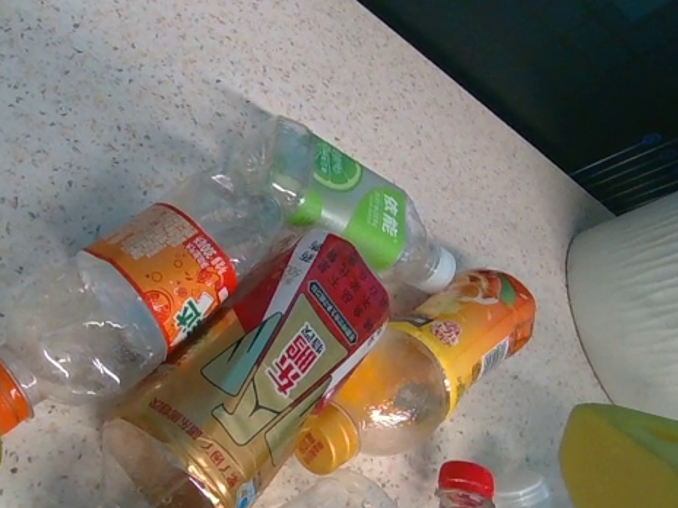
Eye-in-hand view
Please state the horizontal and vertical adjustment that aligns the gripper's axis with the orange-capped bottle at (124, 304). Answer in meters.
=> 0.059 m to the left, 0.054 m down
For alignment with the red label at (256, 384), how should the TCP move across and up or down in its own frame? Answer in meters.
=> 0.009 m to the left, 0.085 m down
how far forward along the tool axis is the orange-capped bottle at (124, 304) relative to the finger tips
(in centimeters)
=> 11.1 cm
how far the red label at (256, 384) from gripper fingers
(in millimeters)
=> 134 mm
